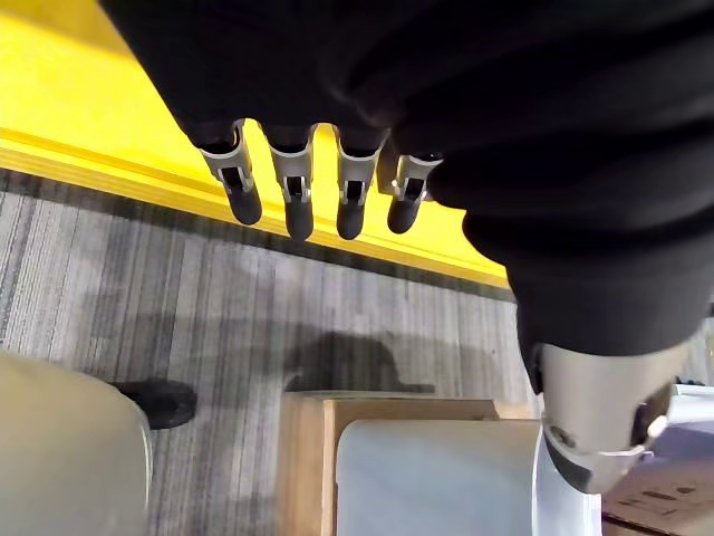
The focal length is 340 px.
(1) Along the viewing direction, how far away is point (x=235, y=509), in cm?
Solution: It's roughly 53.2 cm from the lens.
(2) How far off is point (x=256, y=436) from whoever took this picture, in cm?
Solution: It's roughly 56.4 cm from the lens.
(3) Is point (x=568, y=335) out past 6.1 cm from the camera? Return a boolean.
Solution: true
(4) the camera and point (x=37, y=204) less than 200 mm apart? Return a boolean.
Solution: false
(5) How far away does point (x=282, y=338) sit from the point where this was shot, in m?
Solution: 0.611 m.
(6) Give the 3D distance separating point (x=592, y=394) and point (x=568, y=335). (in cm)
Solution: Around 2.3 cm.
